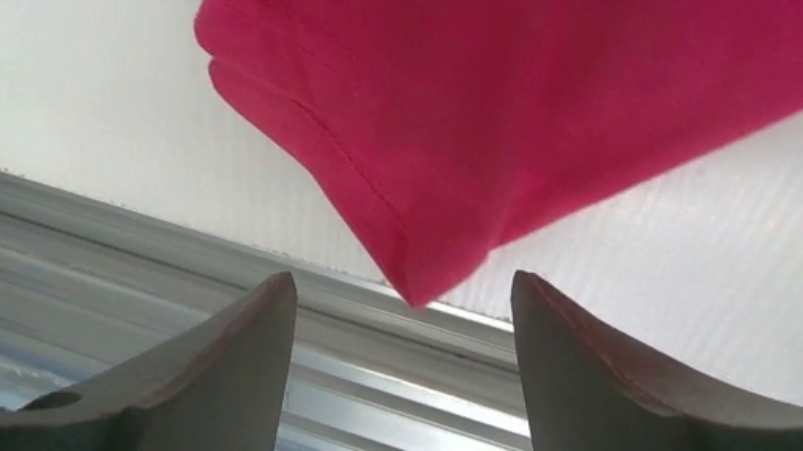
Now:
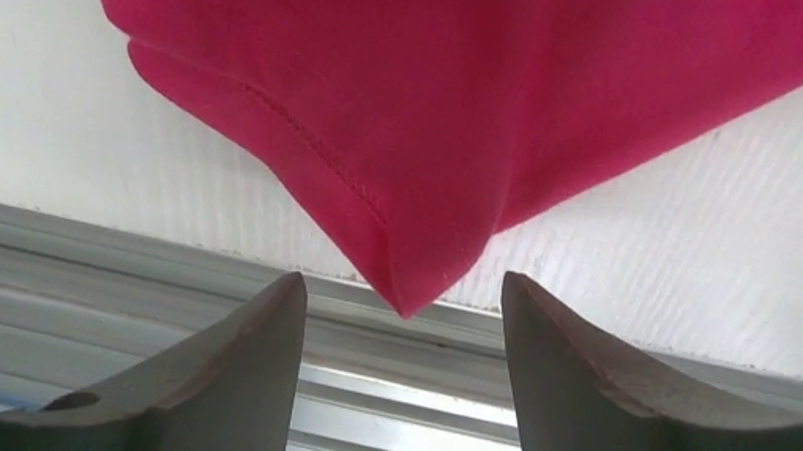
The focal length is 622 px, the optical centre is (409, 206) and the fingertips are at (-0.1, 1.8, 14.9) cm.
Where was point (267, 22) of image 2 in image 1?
[317, 52]
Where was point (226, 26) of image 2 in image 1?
[282, 51]
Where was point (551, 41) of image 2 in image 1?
[551, 79]
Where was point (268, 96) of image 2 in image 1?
[316, 114]
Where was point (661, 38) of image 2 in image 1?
[646, 80]
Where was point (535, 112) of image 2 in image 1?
[536, 141]
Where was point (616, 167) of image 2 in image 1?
[605, 191]
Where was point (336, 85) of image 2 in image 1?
[372, 108]
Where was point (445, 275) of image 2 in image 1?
[453, 279]
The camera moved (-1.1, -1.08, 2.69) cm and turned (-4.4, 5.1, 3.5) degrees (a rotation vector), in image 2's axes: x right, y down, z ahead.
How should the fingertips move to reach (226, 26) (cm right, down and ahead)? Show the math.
Same point in image 1: (282, 51)
Lens distortion: too large to triangulate
Depth ~ 13.5 cm
Right of the camera = (x - centre x) * depth / focal length = (226 - 409) * 13.5 / 622 = -4.0 cm
Down from the camera = (y - centre y) * depth / focal length = (26 - 206) * 13.5 / 622 = -3.9 cm
Offset = (right, down, depth) - fingertips = (-4.0, -3.9, 13.5) - (-0.1, 1.8, 14.9) = (-3.9, -5.7, -1.4) cm
Is that point where the fingertips would close? no
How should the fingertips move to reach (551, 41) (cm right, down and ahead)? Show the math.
Same point in image 1: (551, 79)
Lens distortion: small
Without the rotation = (551, 79) rotated by (4.4, -5.1, -3.5) degrees = (486, 24)
Disparity in x = 486 - 551 = -65 px
Pixels from centre = 486 - 409 = 77 px
Depth = (focal length * move right - pixels from centre * move ahead) / disparity = (622 * (-1.1) - 77 * 2.69) / (-65) = (-684.2 - 207.13) / (-65) = -891.33 / (-65) = 13.7 cm
Right of the camera = (x - centre x) * depth / focal length = (551 - 409) * 13.7 / 622 = 3.1 cm
Down from the camera = (y - centre y) * depth / focal length = (41 - 206) * 13.7 / 622 = -3.6 cm
Offset = (right, down, depth) - fingertips = (3.1, -3.6, 13.7) - (-0.1, 1.8, 14.9) = (3.2, -5.4, -1.2) cm
Is that point where the fingertips would close? no
